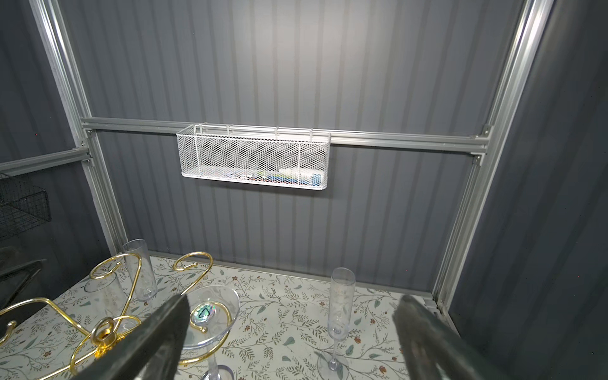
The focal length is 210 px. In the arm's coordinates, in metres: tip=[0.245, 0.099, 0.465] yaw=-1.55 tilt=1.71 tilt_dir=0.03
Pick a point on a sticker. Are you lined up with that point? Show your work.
Sticker: at (203, 313)
Where the gripper would land if it went straight down: below the image
Gap right in the image: about -0.088 m
Gap up in the image: about 0.096 m
Image right, in the arm's axes = (cos(yaw), sin(yaw)) = (cos(-1.55), sin(-1.55)) = (0.021, -1.000)
Image up, in the arm's axes = (-sin(yaw), cos(yaw)) = (1.000, 0.021)
Move = gap right * image right + gap up * image up = -0.088 * (0.021, -1.000) + 0.096 * (1.000, 0.021) = (0.094, 0.090) m
New position = tip + move = (0.245, 0.099) + (0.094, 0.090) = (0.339, 0.189) m
Distance to move = sqrt(0.094^2 + 0.090^2) = 0.130 m
Lined up (within 0.02 m)? 0.130 >= 0.02, so no
